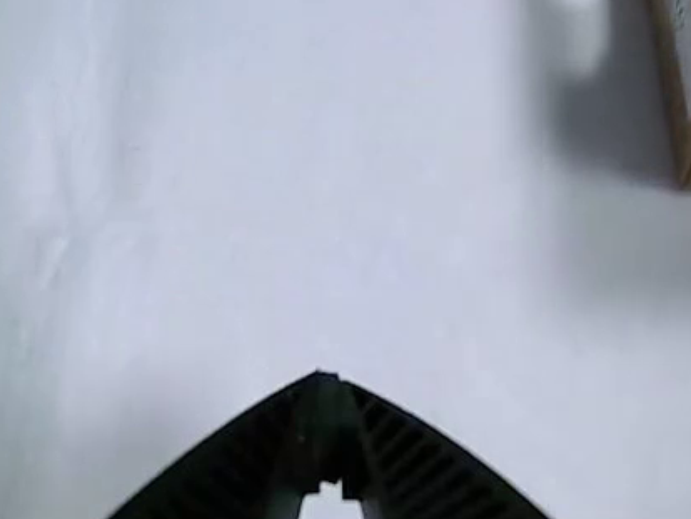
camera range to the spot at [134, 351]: 22.7 cm.
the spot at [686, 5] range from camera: 21.0 cm.
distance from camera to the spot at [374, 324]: 22.0 cm.
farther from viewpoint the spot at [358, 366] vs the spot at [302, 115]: The spot at [302, 115].
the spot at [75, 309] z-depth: 23.7 cm.
